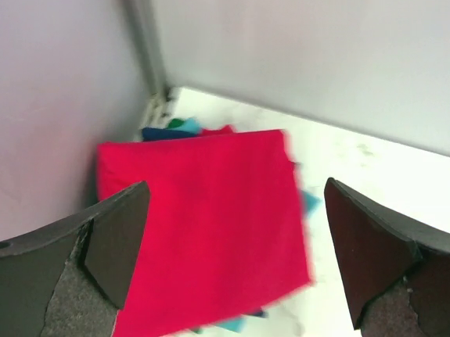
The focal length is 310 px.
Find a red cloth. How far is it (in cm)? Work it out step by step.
Position in the image: (223, 251)
Edge pixels: (194, 138), (213, 322)
Span in pixels = sqrt((213 - 194)**2 + (322 - 138)**2) = 185 px
True span ~ 20.2 cm
Distance from the camera = focal length * true span / span in pixels = 310 * 20.2 / 185 = 33.8 cm
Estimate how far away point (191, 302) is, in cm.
32.0
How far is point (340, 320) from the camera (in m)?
0.42
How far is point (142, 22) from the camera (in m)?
0.35
